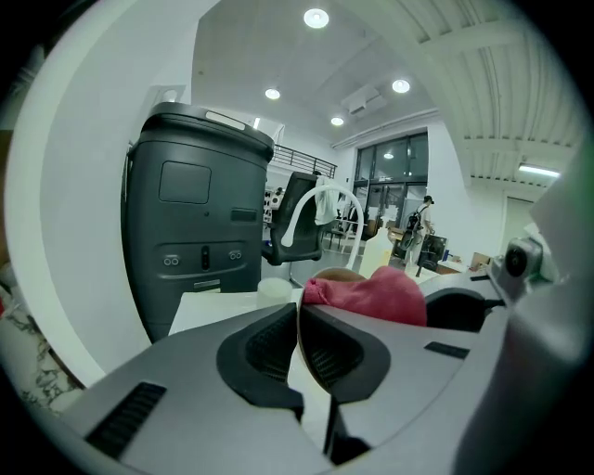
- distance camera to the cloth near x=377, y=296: 8.4 cm
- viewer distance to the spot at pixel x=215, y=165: 41.0 cm
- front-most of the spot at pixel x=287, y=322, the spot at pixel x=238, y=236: The spot at pixel x=287, y=322
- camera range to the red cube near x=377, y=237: Not found
